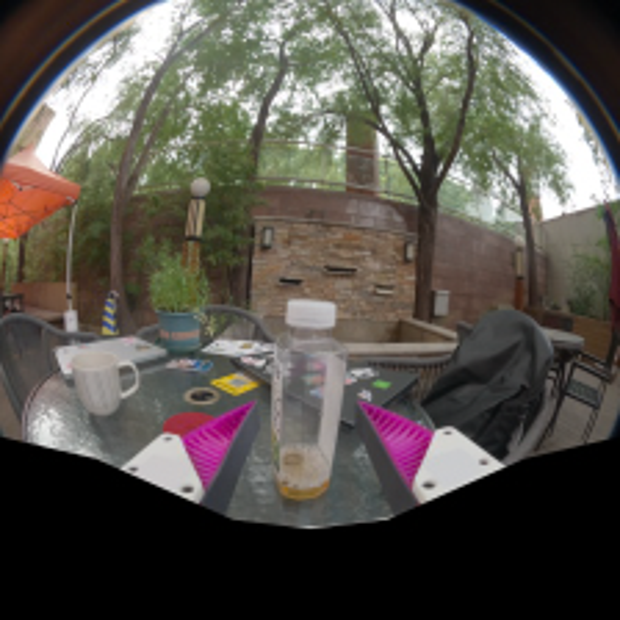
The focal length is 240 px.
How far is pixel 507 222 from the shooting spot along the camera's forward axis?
3.928m

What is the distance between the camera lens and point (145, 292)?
278.6 centimetres

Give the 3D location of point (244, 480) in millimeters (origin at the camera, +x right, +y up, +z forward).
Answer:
(-71, -183, 202)

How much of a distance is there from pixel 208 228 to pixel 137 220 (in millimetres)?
1264

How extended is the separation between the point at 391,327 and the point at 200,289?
10.952 feet

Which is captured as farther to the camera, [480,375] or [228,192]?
[228,192]

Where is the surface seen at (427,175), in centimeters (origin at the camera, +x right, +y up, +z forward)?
(190.8, 218.4, 319.1)

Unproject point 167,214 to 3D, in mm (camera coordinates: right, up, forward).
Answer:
(-1945, 1271, 2657)

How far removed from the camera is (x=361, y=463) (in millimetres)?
243

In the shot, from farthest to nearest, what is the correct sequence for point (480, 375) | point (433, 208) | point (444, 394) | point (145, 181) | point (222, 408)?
1. point (433, 208)
2. point (145, 181)
3. point (444, 394)
4. point (480, 375)
5. point (222, 408)

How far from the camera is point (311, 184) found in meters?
3.327

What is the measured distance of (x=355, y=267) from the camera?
3455mm

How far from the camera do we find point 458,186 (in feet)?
11.952

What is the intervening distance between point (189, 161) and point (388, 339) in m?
3.919

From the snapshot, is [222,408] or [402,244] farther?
[402,244]

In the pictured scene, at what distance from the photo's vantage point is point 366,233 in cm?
344.6

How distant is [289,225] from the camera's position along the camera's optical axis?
3275 mm

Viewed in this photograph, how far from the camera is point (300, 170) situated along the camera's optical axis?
3.277m

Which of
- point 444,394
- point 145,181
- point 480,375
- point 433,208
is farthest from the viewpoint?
point 433,208

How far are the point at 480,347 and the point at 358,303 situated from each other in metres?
3.074

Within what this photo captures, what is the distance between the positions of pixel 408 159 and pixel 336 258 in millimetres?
2156

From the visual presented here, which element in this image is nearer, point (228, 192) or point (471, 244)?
point (228, 192)

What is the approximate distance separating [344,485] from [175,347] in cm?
58.5
